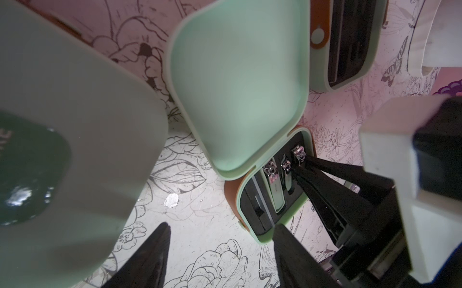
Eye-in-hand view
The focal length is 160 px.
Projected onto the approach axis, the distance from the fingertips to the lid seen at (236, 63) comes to 0.059 metres.
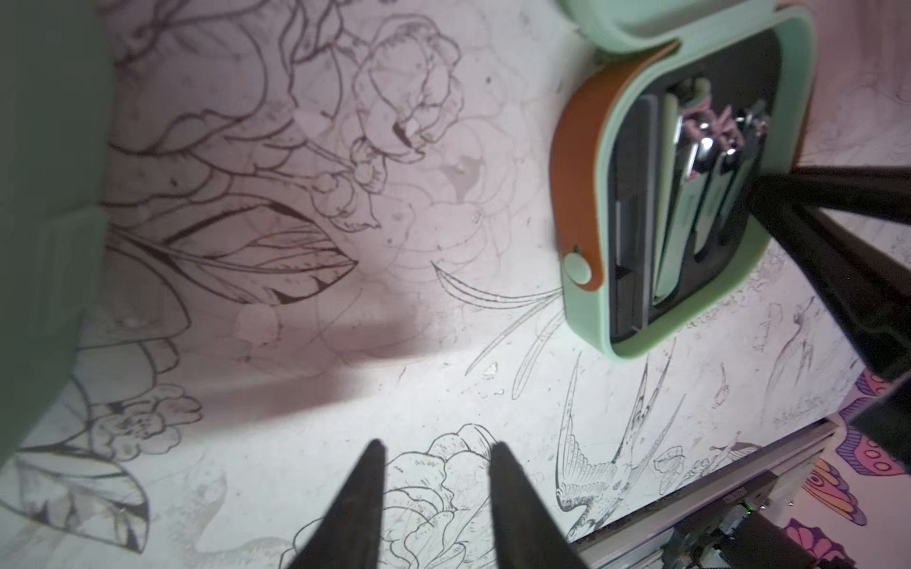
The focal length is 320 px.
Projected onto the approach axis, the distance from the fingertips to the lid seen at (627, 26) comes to 0.047 metres.
